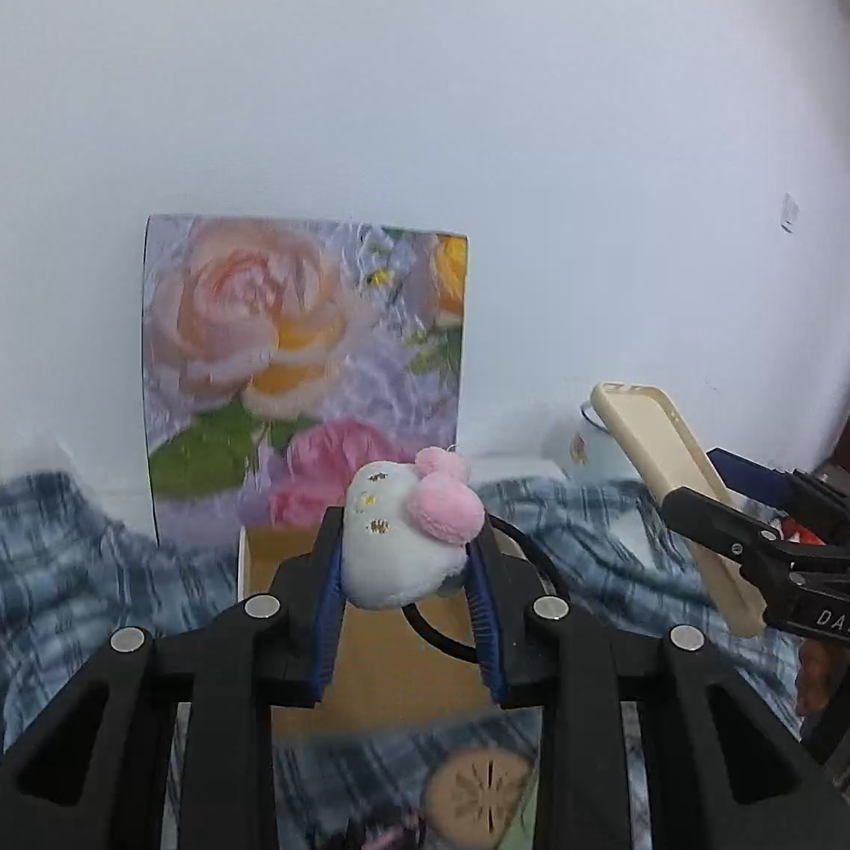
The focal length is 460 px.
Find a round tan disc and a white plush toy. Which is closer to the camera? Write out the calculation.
Round tan disc: pixel (477, 790), depth ≈ 21.1 cm
White plush toy: pixel (399, 548), depth ≈ 9.4 cm
Compare the depths: 9.4 < 21.1
Closer to the camera: white plush toy
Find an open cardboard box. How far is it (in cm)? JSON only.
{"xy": [384, 674], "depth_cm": 30.0}
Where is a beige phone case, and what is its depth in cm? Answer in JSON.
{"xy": [662, 441], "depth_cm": 20.8}
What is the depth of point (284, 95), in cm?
33.4
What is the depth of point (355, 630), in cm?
33.2
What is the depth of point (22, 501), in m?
0.275
